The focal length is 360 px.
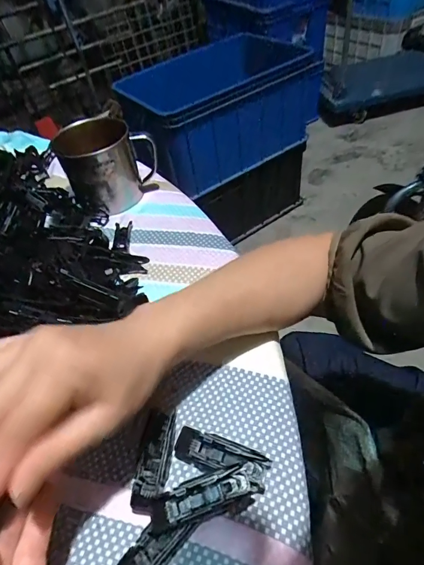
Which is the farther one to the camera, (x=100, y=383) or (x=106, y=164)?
(x=106, y=164)

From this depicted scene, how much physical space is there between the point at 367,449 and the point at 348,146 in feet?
5.71

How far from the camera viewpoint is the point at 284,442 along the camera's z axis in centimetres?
26.4

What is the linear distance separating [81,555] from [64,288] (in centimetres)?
20.6

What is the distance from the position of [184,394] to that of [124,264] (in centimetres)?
16.4

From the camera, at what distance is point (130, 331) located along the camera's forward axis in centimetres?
23.7

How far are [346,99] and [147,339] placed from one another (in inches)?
81.69

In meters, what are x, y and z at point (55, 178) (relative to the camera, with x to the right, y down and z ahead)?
(-0.234, -0.155, 0.537)

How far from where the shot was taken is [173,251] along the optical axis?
1.347ft

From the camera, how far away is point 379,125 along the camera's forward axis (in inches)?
80.96

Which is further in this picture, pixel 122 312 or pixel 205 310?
pixel 122 312

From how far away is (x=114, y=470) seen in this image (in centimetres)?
26.6

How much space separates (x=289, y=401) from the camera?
284 mm

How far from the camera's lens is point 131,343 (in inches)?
8.91

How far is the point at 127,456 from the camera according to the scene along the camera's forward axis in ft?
0.89

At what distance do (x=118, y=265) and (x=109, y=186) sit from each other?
0.389ft

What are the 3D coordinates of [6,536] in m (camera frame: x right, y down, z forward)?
(-0.107, 0.132, 0.187)

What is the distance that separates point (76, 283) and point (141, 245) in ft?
0.36

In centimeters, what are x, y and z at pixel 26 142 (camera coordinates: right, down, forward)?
(-32.1, -24.2, 62.2)

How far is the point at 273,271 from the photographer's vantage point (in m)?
0.32

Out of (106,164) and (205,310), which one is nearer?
(205,310)

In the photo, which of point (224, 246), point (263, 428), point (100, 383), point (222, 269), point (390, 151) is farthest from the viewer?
point (390, 151)

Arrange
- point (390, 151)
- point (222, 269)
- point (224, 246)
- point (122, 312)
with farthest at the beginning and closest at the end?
1. point (390, 151)
2. point (224, 246)
3. point (122, 312)
4. point (222, 269)
